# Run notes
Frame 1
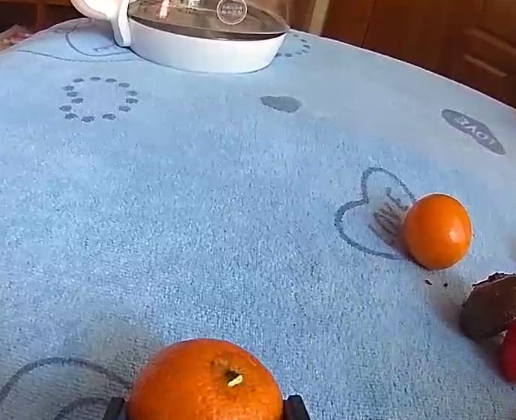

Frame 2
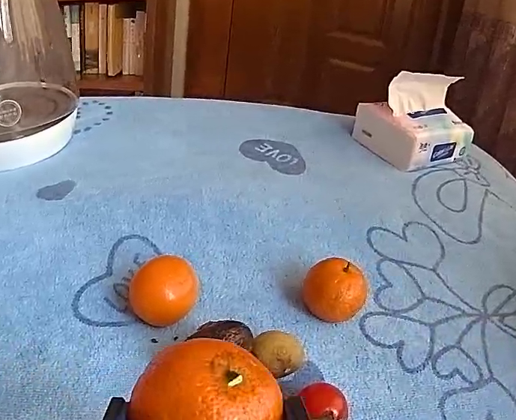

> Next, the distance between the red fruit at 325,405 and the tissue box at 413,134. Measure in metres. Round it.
0.35
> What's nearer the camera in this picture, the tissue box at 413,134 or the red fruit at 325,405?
red fruit
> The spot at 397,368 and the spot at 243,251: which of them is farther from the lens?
spot at 243,251
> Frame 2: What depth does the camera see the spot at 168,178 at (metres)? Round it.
0.39
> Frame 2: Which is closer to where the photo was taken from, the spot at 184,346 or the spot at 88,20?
spot at 184,346
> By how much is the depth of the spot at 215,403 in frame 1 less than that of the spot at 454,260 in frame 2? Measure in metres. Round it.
0.26
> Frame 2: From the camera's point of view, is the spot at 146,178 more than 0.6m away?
No
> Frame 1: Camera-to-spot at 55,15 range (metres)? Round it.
1.35
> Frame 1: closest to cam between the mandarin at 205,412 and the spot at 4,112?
mandarin at 205,412
